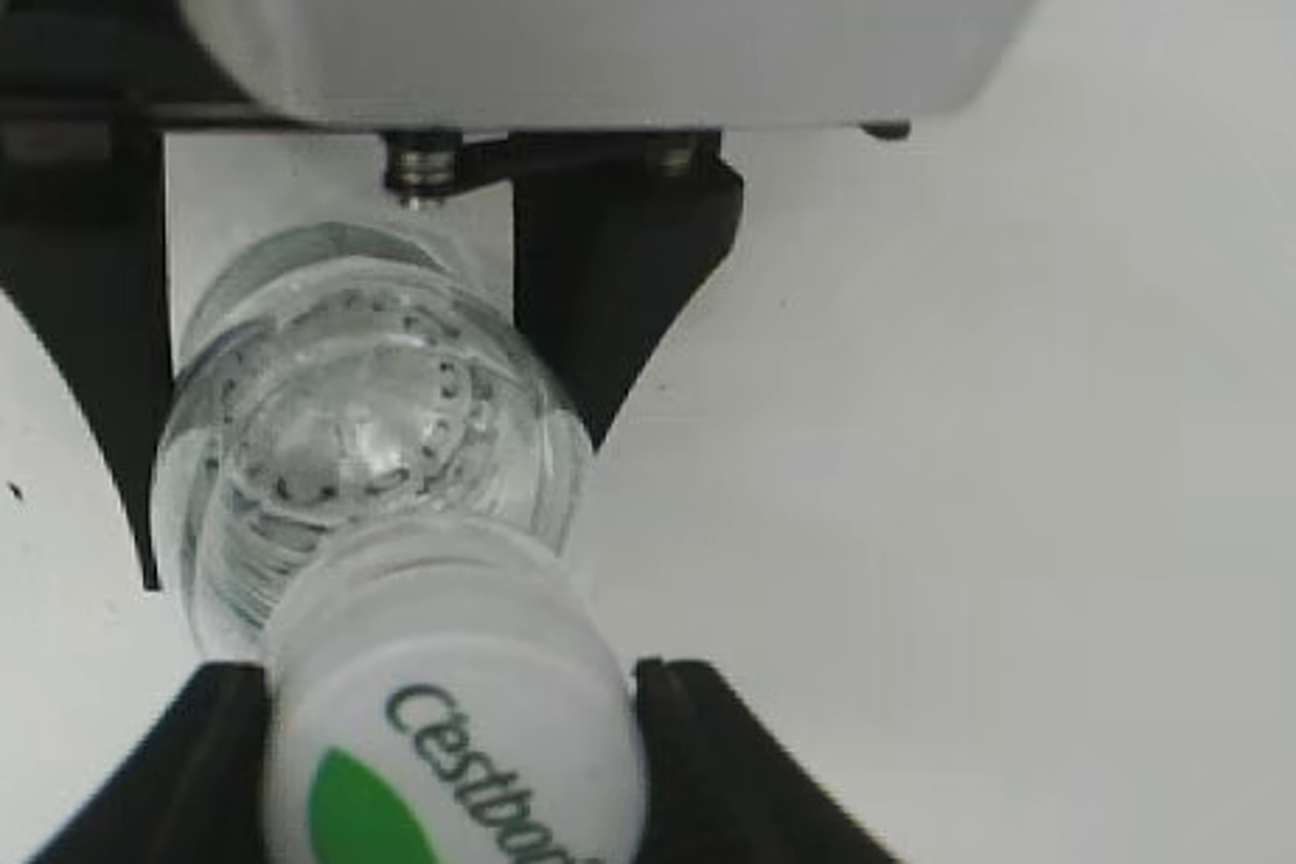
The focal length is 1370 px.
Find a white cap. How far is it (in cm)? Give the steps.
Location: (453, 775)
Opposite edges: (270, 741), (640, 741)
Size in pixels = 640 - 270 = 370 px
Actual size ≈ 2.8 cm
Depth = focal length · actual size / size in pixels = 1370 · 2.8 / 370 = 10.4 cm
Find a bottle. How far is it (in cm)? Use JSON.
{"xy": [371, 458], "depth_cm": 15.7}
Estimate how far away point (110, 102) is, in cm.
16.2
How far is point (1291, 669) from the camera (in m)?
0.327
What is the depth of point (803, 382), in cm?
28.6
